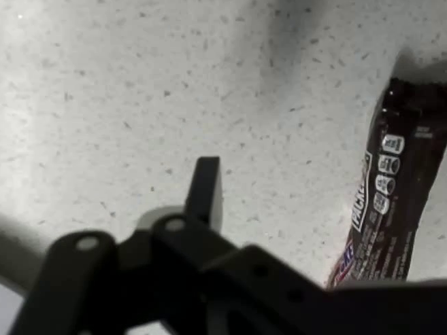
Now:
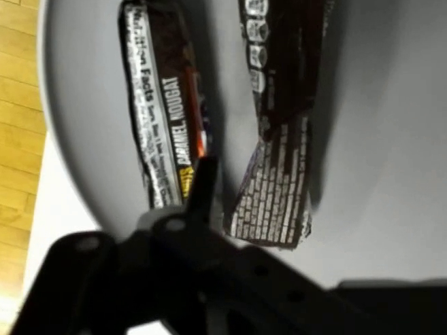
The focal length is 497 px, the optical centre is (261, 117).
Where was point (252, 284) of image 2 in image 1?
on the gripper
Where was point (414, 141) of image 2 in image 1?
out of view
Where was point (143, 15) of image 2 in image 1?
out of view
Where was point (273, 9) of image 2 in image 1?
moved
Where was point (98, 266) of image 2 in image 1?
on the gripper
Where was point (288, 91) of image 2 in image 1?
moved
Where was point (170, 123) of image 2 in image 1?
out of view
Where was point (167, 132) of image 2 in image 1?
out of view
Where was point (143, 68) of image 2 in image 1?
out of view
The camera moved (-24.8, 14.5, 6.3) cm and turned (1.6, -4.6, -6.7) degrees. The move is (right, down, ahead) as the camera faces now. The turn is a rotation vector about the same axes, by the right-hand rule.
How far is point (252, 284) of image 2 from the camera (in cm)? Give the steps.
Match in image 1: it moves with the camera, so can't triangulate
Depth by eye ≈ 8.6 cm
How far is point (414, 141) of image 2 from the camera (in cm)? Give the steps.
Match in image 1: out of view, so can't triangulate
Depth by eye ≈ 21.0 cm
